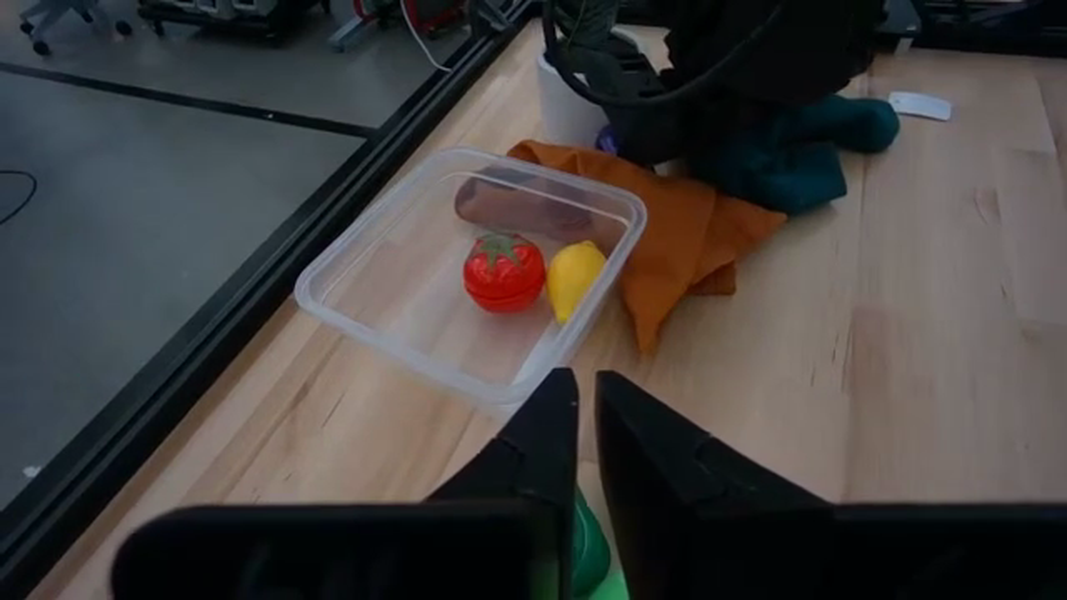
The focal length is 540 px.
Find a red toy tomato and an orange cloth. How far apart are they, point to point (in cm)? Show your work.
Red toy tomato: at (505, 264), depth ≈ 34.0 cm
Orange cloth: at (706, 227), depth ≈ 34.8 cm
Difference in the image plane ≈ 13.1 cm
Depth difference = 34.8 − 34.0 = 0.8 cm
Distance = √(difference in the image plane² + depth difference²) = √(13.1² + 0.8²) = 13.1 cm
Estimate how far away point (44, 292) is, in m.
1.830
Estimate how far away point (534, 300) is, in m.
0.353
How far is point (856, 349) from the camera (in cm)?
33.6
